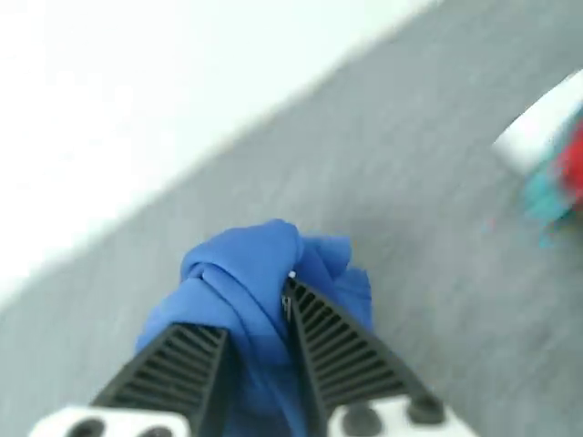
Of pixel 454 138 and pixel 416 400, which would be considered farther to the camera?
pixel 454 138

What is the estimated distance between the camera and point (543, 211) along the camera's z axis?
31.5 centimetres

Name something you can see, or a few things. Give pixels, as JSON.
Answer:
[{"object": "blue shirt", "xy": [247, 264]}]

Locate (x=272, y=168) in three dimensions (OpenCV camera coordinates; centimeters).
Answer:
(-1.0, -4.2, 37.9)

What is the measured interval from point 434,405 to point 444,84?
0.370 m

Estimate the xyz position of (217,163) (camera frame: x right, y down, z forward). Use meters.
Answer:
(-0.063, -0.049, 0.394)

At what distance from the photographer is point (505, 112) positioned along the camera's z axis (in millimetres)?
366

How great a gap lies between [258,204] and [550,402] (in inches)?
10.05

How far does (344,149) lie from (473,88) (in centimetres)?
13.1

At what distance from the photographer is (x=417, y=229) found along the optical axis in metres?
0.333

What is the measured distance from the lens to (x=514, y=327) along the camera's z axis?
11.51 inches

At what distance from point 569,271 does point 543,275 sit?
0.019 m

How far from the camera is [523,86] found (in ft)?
1.230

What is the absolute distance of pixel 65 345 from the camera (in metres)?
0.339

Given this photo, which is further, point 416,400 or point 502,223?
point 502,223

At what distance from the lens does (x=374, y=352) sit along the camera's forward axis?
0.311 feet

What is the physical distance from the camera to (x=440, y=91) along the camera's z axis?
386mm
